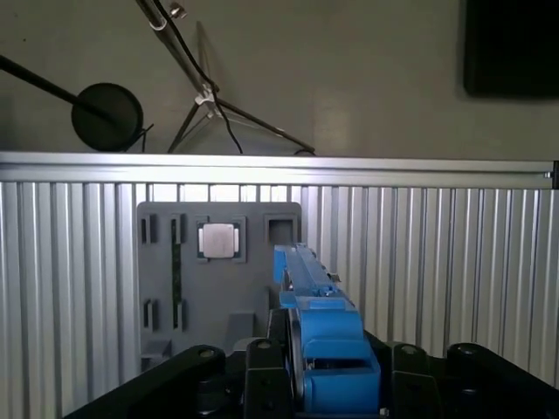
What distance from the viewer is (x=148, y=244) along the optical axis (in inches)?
16.82

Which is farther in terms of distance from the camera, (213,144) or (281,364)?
(213,144)

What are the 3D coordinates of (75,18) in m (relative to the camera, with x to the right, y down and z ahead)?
(-0.696, -0.670, 1.170)

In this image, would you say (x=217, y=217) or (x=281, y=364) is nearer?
(x=281, y=364)

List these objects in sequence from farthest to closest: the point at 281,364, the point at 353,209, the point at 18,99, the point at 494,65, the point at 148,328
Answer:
the point at 494,65 > the point at 18,99 > the point at 353,209 > the point at 148,328 > the point at 281,364

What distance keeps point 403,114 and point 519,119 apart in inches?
17.89

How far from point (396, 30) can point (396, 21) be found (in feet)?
0.110

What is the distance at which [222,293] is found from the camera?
0.438 metres

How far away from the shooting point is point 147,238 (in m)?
0.412

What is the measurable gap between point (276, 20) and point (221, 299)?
1.135 meters

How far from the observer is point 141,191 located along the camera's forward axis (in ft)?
1.428

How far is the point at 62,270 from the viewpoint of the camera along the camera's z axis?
0.430m

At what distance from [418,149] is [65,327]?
4.019ft

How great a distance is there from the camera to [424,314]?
1.546ft

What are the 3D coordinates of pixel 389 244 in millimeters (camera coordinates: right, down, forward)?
(149, 41, 464)

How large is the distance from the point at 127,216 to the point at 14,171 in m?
0.148

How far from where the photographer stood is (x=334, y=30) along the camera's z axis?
1.255 meters

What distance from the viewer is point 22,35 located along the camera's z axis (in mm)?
1162

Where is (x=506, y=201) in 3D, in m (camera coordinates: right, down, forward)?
(0.314, -0.018, 0.473)

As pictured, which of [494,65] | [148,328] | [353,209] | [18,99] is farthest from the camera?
[494,65]

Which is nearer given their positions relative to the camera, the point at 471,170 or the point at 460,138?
the point at 471,170

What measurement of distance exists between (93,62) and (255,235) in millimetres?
1107

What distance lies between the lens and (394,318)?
0.469 meters
